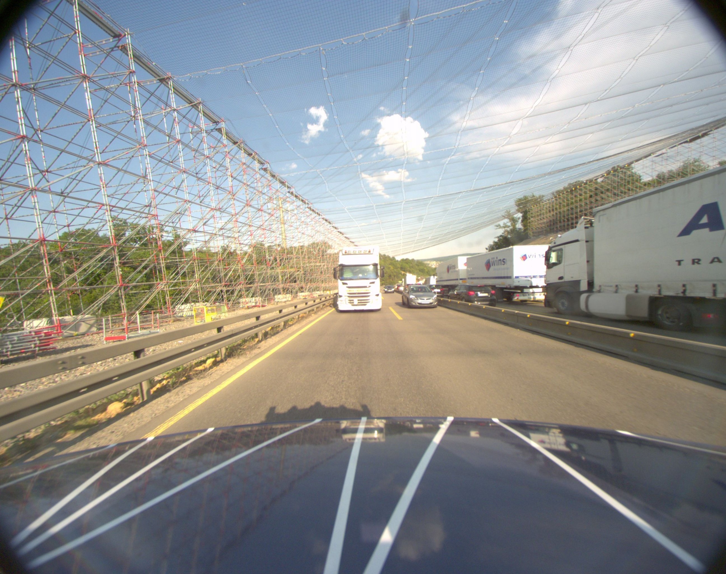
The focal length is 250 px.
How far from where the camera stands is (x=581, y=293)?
388 inches

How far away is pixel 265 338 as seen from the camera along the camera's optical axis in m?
8.60

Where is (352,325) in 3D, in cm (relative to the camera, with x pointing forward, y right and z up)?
(1072, -51, -150)

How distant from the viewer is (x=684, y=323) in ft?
21.9

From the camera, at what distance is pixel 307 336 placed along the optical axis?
866 centimetres

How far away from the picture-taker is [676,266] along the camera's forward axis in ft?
22.2

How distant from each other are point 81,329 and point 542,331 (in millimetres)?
19111

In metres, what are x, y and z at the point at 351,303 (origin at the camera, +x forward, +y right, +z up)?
(13.94, -0.71, -0.74)

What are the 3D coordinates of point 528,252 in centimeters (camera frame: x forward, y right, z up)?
(1521, 978, 223)

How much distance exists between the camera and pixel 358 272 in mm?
16030

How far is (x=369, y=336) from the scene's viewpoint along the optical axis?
27.5ft

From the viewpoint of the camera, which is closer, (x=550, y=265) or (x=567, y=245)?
(x=567, y=245)

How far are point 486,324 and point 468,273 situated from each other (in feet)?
44.6

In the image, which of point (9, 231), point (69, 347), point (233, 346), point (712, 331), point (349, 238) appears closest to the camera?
point (233, 346)

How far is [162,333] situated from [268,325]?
7.98 m

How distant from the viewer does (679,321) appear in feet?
22.7

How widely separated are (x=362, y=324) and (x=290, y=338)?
335 cm

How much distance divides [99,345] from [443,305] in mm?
16668

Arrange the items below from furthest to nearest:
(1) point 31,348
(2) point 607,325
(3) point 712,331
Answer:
1. (2) point 607,325
2. (1) point 31,348
3. (3) point 712,331

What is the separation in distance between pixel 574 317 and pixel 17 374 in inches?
693

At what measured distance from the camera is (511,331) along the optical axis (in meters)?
8.29

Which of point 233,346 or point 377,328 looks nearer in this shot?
point 233,346

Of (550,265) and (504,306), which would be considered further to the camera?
(504,306)
